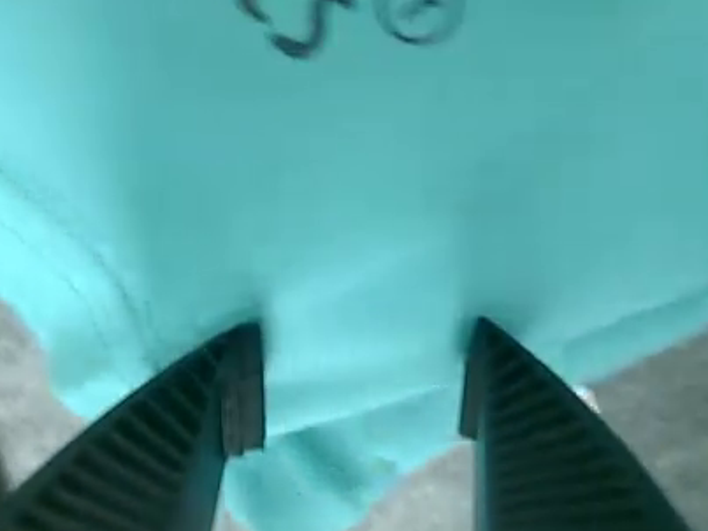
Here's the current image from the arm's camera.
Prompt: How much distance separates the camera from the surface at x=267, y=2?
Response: It's roughly 0.108 m from the lens.

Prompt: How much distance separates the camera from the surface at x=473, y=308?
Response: It's roughly 0.131 m from the lens.

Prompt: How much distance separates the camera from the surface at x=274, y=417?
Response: It's roughly 0.134 m from the lens.

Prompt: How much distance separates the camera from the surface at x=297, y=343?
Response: It's roughly 0.131 m from the lens.

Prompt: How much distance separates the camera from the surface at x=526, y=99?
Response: It's roughly 0.118 m from the lens.

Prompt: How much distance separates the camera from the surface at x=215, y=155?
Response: It's roughly 0.117 m from the lens.

